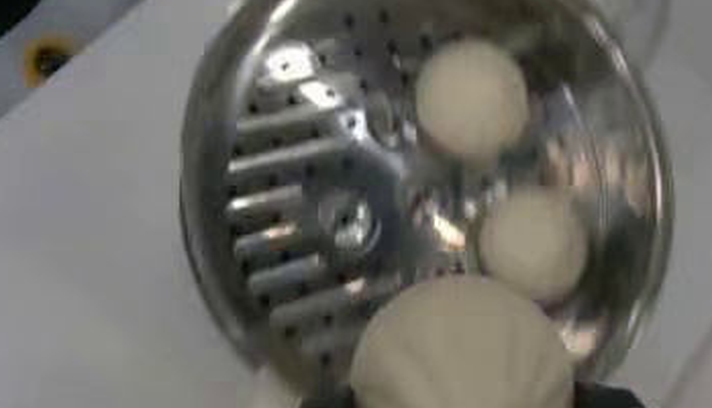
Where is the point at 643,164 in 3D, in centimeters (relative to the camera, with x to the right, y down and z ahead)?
(18.8, -2.6, 42.2)

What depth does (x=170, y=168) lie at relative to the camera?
1.868 feet

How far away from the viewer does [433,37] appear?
1.545ft

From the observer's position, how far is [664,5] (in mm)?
685

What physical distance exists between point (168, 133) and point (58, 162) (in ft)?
0.276

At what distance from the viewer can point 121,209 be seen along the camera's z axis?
21.81 inches

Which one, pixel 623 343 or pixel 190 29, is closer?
pixel 623 343

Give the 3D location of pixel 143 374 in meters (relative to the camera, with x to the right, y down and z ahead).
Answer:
(-0.162, 0.132, 0.532)

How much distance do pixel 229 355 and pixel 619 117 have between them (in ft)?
1.144

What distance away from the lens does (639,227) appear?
1.380 ft

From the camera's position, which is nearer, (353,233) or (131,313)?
(353,233)

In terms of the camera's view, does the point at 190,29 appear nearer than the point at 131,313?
No

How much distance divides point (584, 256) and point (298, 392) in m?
0.203

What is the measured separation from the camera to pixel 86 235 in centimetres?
54.4

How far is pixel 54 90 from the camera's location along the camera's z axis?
56.2 centimetres

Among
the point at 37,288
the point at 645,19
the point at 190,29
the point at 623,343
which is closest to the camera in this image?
the point at 623,343

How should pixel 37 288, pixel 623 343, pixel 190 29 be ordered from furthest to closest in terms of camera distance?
pixel 190 29 > pixel 37 288 > pixel 623 343

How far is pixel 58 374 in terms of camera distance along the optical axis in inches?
20.45

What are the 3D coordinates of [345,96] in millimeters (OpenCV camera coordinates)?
(-5, -69, 450)

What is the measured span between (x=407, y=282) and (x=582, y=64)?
0.619 ft

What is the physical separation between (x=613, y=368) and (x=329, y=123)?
0.234 meters

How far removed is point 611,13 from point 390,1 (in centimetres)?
32.1

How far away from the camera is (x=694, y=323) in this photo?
64.6cm
